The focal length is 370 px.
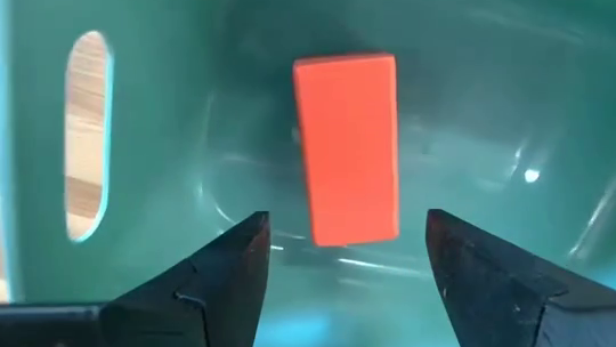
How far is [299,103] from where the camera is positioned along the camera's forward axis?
0.361 ft

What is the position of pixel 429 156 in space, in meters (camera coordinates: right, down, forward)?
(0.053, -0.007, 0.160)

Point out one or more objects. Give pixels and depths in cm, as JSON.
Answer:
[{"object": "teal bin", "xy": [35, 127], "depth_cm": 6.7}, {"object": "red bar block", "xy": [345, 151], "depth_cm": 11.6}]

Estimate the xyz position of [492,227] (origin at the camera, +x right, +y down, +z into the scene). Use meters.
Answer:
(0.086, 0.025, 0.172)

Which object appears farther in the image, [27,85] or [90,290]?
[90,290]

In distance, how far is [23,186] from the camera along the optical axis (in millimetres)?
68

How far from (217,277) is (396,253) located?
0.12 meters

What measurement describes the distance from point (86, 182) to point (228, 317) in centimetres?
12.0

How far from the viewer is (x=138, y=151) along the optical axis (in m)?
0.10

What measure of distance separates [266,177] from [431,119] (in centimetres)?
7.3

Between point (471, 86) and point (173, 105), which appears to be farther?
point (471, 86)

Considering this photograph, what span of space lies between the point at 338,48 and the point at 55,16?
0.09 m

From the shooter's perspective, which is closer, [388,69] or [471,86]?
[388,69]

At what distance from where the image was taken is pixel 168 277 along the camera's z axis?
67 mm

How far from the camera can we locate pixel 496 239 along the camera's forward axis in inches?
3.31

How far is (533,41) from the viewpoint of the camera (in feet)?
0.44

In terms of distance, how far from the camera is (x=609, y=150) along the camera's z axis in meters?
0.15

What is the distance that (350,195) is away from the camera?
121 millimetres
